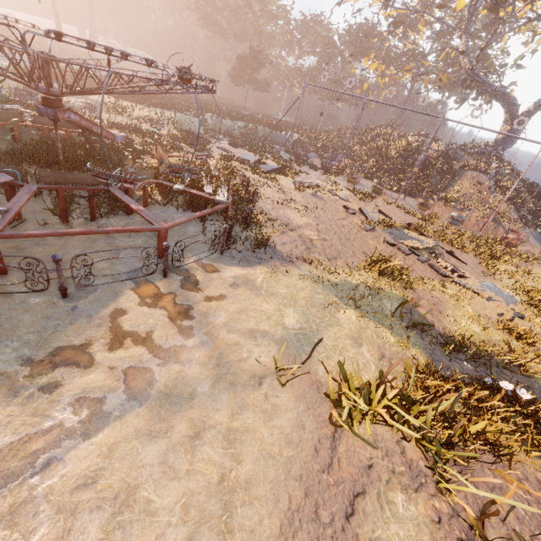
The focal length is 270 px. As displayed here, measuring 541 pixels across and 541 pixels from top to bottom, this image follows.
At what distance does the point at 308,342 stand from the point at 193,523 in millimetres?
3478

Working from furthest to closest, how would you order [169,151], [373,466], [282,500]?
1. [169,151]
2. [373,466]
3. [282,500]

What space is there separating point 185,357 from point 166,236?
342 cm

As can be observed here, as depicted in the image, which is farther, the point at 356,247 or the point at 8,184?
the point at 356,247

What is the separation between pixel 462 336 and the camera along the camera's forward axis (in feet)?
23.9

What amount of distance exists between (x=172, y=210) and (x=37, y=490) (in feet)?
25.4

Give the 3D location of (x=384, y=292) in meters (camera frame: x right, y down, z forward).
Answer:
(3.54, 0.70, 8.43)

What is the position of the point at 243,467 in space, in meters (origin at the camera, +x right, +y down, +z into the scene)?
(-0.37, 2.68, 3.68)

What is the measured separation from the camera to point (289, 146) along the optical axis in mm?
30734

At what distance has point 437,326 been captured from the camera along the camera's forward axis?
24.9ft

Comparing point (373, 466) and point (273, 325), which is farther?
point (273, 325)

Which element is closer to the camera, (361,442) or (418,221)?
(361,442)

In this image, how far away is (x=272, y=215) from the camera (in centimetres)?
1121

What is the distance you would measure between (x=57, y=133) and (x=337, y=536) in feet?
41.2

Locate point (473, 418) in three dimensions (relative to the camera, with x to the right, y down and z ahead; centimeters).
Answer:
(396, 287, 527)

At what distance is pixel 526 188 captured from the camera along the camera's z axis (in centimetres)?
2645

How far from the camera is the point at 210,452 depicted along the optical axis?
374 cm

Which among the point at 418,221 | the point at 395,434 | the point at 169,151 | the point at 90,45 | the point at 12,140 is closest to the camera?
the point at 395,434

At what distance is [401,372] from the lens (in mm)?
5801

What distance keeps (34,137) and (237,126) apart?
21.2 meters

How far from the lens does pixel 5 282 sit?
5.28 metres

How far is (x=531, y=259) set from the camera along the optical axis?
16.3 meters

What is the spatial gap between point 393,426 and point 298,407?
1.54m
